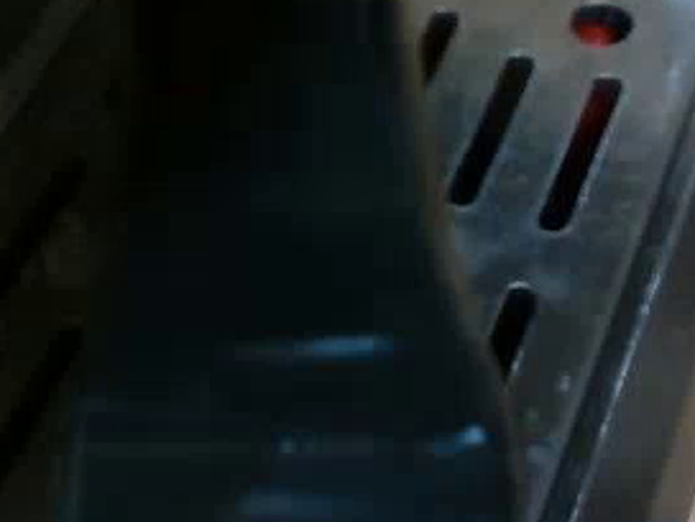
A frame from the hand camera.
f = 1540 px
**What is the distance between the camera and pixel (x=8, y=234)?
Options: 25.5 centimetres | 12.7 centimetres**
25.5 centimetres

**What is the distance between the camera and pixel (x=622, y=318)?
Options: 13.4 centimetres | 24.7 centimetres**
24.7 centimetres

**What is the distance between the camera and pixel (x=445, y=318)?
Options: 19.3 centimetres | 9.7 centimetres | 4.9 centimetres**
9.7 centimetres

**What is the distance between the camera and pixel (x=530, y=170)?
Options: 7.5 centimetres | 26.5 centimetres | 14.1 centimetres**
26.5 centimetres

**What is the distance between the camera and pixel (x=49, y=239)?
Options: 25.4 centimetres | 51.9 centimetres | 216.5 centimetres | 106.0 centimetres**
25.4 centimetres

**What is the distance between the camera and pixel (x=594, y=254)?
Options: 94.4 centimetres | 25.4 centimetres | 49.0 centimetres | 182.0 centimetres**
25.4 centimetres

